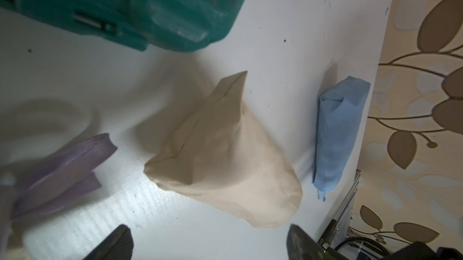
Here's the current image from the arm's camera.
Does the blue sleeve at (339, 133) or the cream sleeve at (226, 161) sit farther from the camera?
blue sleeve

